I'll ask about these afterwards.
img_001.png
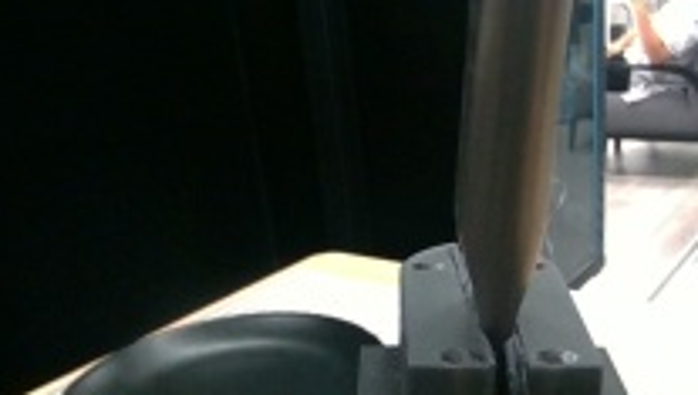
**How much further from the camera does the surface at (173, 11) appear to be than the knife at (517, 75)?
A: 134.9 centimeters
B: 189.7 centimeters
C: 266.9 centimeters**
A

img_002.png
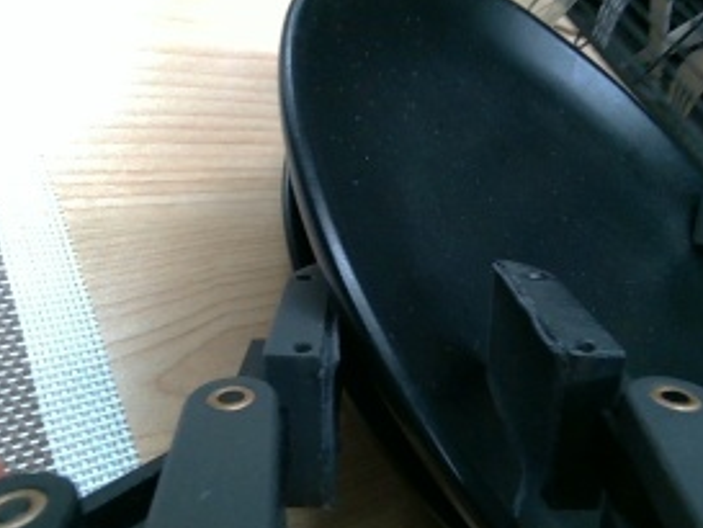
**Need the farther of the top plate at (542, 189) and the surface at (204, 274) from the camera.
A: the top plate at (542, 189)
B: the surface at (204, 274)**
A

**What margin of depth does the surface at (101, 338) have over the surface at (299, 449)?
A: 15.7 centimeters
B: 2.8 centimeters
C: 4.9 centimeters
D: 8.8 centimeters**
C

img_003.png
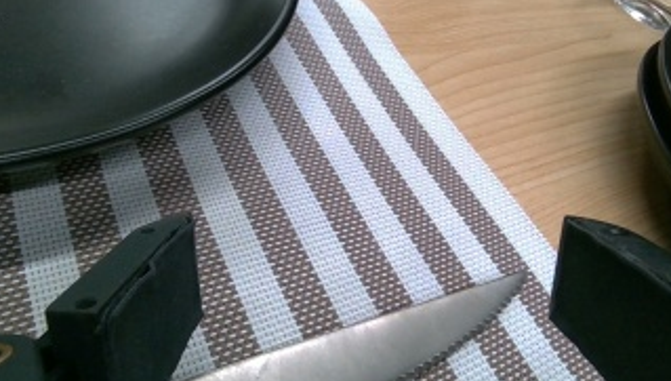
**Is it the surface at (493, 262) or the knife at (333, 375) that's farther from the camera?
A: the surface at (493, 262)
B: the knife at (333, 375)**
A

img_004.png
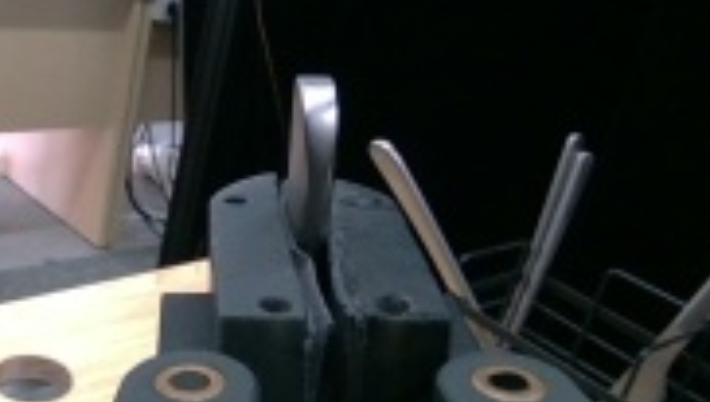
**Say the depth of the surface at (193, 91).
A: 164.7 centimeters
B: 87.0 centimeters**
A

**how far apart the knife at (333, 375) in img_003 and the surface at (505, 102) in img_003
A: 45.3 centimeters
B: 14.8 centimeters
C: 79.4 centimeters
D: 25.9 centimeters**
B

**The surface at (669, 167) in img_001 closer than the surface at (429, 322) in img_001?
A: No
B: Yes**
A

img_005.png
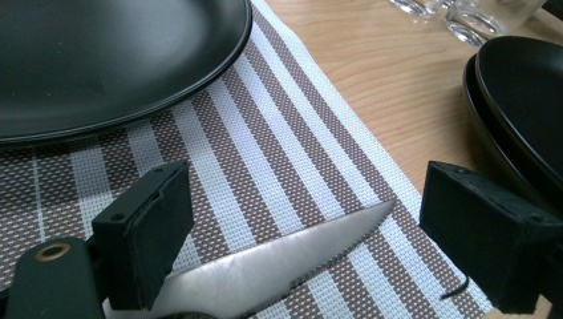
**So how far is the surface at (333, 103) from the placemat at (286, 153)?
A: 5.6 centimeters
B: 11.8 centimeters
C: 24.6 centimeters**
A

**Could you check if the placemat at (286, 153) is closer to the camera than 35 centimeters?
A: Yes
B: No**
A

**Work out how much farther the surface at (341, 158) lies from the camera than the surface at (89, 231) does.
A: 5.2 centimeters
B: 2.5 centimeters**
A

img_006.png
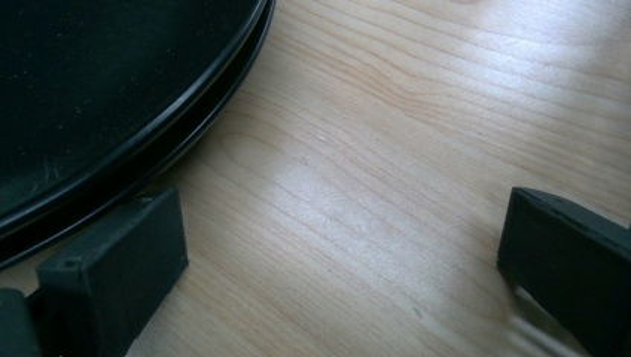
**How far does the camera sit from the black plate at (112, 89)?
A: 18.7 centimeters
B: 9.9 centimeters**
B

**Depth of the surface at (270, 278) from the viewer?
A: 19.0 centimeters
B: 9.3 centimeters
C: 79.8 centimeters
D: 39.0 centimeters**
B

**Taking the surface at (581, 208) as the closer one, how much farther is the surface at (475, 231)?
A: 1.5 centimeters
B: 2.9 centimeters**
B

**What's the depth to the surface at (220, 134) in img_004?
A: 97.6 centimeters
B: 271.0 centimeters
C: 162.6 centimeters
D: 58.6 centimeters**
C

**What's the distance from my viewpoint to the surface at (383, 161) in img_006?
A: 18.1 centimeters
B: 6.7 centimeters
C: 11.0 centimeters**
C

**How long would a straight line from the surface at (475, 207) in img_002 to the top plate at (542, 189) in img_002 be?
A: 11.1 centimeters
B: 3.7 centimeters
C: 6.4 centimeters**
B

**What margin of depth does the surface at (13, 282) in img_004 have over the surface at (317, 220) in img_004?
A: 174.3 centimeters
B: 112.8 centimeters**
A

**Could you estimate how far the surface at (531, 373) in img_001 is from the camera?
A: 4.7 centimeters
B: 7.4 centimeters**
B

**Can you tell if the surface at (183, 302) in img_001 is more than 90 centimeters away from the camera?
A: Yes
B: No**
A

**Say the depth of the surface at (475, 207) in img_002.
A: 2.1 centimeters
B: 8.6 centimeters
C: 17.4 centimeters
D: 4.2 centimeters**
C

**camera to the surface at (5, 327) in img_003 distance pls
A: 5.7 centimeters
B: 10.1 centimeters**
B

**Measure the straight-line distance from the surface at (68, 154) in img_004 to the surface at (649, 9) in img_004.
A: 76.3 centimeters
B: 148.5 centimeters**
B

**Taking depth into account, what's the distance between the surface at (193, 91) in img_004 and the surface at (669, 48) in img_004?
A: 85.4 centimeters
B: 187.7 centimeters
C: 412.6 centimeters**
A

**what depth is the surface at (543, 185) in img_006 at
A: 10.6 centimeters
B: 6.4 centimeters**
A

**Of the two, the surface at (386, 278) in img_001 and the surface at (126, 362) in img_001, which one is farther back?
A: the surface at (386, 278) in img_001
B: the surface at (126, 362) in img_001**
A

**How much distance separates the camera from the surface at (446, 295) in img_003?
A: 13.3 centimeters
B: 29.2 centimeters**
A

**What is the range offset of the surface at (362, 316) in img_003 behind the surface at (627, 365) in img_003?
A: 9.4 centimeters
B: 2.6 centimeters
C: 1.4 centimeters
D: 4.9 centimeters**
D

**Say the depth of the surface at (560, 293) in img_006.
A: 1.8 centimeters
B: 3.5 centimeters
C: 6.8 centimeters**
C

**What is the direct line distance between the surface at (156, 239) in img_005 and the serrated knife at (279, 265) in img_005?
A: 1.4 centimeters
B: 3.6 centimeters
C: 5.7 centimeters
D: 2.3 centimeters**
C

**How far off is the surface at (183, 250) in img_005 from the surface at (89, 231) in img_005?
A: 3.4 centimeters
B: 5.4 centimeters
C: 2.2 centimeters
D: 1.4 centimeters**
A

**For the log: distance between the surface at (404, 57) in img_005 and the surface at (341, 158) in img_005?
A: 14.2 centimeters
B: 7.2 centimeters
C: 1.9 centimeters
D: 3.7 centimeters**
A

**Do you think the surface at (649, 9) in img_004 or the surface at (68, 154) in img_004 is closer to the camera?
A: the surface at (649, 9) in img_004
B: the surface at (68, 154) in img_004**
A

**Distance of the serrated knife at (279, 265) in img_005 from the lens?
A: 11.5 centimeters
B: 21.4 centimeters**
A

